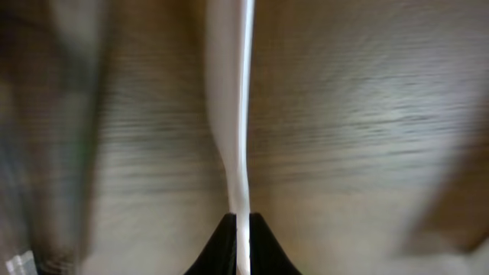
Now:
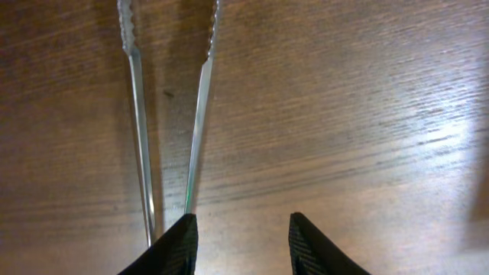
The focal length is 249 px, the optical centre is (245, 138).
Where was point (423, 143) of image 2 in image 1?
[395, 153]
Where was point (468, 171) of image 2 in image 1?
[427, 188]
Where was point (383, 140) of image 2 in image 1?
[351, 145]
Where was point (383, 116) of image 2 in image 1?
[356, 117]
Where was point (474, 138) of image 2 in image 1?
[445, 155]
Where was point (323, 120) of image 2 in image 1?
[282, 111]
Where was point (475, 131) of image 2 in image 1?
[449, 148]
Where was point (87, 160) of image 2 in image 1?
out of view
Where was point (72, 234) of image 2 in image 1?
out of view
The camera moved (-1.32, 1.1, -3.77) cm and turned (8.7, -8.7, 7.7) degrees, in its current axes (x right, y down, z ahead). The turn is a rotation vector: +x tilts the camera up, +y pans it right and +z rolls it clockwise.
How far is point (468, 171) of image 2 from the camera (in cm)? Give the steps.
In image 1: (427, 188)
Lens distortion: small
Without the rotation = (427, 188) rotated by (-8.7, 8.7, -7.7) degrees = (511, 206)
Disparity in x = 511 - 468 = 43 px
Pixels from centre = 511 - 245 = 266 px
Depth = (focal length × move right - pixels from centre × move ahead) / disparity = (249 × (-1.32) - 266 × (-3.77)) / 43 = (-328.68 - (-1002.82)) / 43 = 674.14 / 43 = 15.7 cm
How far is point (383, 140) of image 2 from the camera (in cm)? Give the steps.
In image 1: (351, 145)
Lens distortion: small
Without the rotation = (351, 145) rotated by (-8.7, 8.7, -7.7) degrees = (403, 167)
Disparity in y = 167 - 140 = 27 px
Pixels from centre = 167 - 138 = 29 px
Depth = (focal length × move down - pixels from centre × move ahead) / disparity = (249 × 1.1 - 29 × (-3.77)) / 27 = (273.9 - (-109.33)) / 27 = 383.23 / 27 = 14.2 cm
